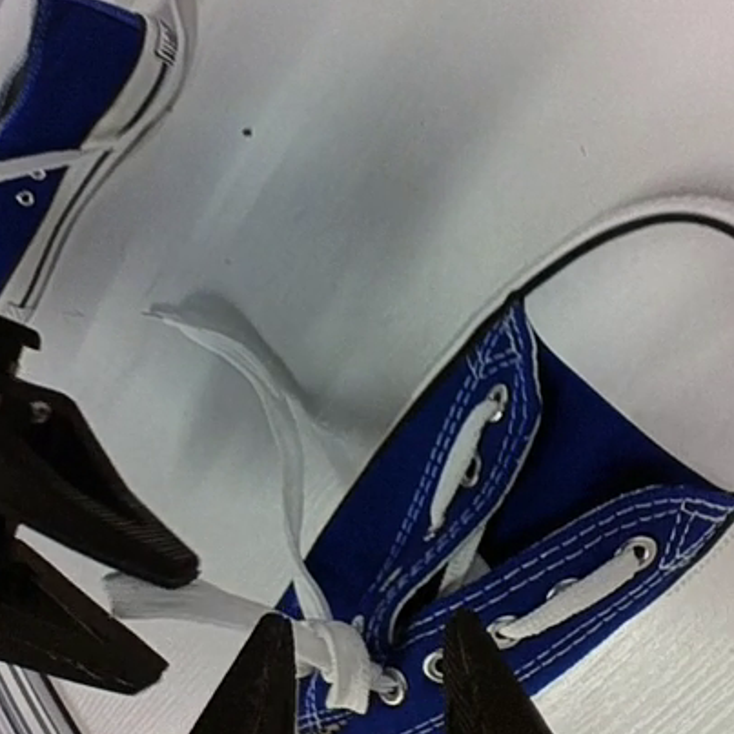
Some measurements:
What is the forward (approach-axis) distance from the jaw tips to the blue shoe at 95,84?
8.6 in.
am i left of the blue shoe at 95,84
No.
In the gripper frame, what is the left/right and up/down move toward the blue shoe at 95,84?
Left 5.1 in and up 2.7 in.
